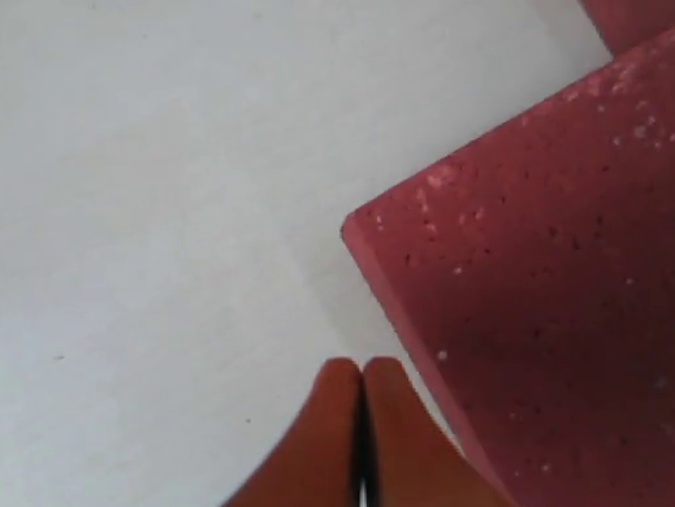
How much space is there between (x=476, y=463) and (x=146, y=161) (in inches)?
5.47

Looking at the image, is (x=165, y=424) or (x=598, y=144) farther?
(x=165, y=424)

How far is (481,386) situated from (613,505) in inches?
1.67

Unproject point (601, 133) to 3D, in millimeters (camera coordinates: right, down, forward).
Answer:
(69, -31, 165)

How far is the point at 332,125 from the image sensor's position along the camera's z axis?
216 mm

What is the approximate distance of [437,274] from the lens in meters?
0.162

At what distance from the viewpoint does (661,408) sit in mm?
161

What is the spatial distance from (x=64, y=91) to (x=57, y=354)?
86 millimetres

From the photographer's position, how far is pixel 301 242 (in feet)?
0.699

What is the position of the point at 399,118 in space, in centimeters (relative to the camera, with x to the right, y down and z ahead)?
(2.1, -4.6, 21.6)

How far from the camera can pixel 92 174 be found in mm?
214

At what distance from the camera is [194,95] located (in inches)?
8.51

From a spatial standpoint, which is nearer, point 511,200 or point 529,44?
point 511,200

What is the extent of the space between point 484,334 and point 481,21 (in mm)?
117

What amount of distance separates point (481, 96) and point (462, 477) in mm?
165

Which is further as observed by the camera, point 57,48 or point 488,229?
point 57,48

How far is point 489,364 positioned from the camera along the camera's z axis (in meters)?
0.160

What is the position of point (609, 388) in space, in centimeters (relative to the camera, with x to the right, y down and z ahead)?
(6.8, 3.4, 16.0)

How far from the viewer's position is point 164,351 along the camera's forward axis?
0.210 meters

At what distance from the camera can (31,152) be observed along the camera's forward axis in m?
0.214
